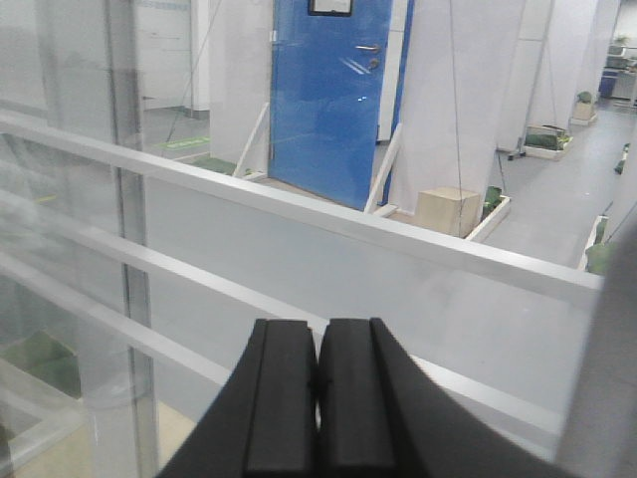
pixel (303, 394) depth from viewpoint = 8.9 centimetres.
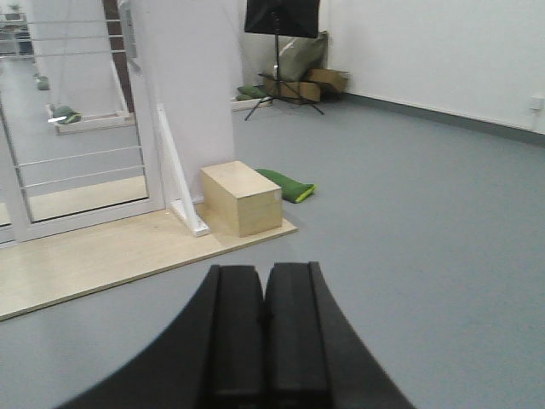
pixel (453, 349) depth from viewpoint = 131.7 centimetres.
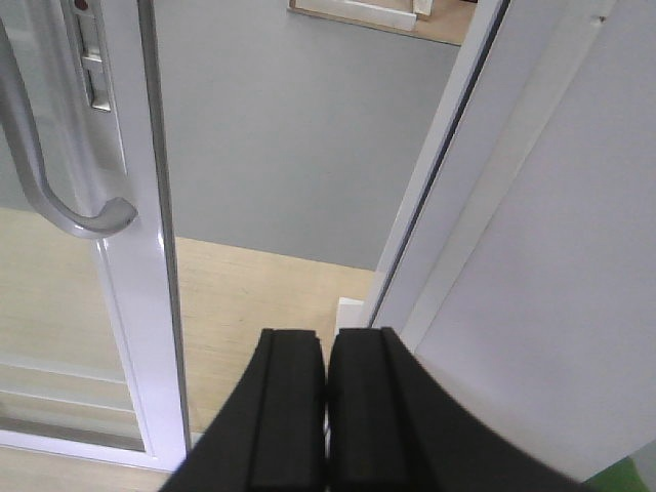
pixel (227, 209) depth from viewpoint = 161.8 centimetres.
